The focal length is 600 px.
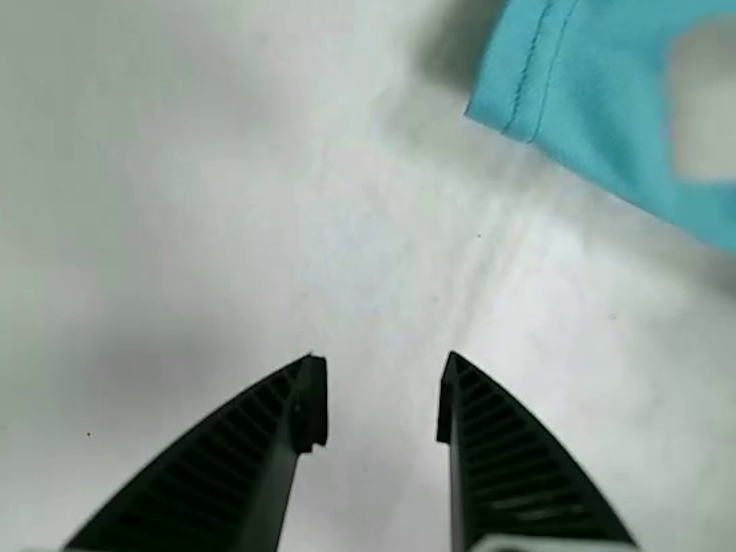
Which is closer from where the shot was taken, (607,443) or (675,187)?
(675,187)

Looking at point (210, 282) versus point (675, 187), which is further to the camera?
point (210, 282)

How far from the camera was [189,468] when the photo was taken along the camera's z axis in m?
0.093

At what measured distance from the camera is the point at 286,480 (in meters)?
0.108

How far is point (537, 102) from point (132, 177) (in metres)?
0.125

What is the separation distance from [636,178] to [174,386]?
0.163 meters

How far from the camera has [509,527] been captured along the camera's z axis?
0.080 meters

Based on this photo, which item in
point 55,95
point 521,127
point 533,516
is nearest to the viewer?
point 533,516

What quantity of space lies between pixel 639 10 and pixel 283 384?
13.5 centimetres

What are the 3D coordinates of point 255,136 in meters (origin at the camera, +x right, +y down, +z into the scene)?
(-0.035, -0.043, 0.189)

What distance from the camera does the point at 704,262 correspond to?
19.3 cm

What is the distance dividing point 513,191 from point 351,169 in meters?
0.051

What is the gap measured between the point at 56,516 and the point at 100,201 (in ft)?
0.417

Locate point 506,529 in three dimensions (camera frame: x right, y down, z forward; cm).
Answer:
(1.8, 3.4, 8.0)

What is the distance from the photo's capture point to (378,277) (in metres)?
0.198

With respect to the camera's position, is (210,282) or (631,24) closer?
(631,24)

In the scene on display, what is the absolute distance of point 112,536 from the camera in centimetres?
7.9

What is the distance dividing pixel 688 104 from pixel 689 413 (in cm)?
10.1

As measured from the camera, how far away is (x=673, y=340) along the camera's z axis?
0.200 meters

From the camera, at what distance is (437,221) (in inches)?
7.58

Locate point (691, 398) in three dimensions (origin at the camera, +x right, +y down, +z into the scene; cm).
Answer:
(10.8, 4.1, 20.5)

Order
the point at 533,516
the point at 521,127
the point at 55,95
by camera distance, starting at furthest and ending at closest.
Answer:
the point at 55,95 > the point at 521,127 > the point at 533,516

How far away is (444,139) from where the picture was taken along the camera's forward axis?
7.33 inches
